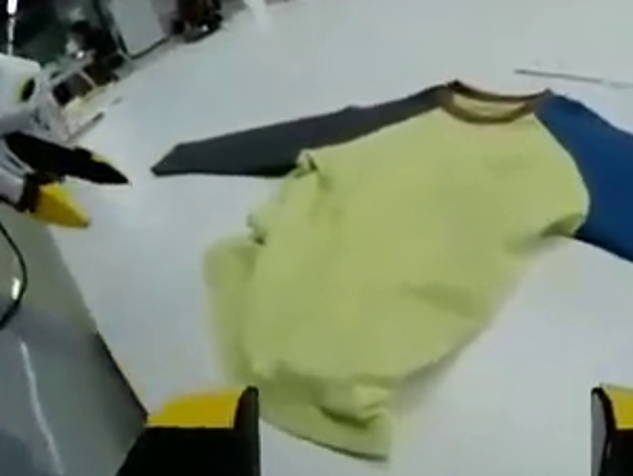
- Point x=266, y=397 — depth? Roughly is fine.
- About 29 cm
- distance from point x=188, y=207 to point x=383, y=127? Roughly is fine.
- About 27 cm
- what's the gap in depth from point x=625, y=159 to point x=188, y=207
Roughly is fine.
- About 24 cm
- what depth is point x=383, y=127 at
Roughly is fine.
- About 51 cm
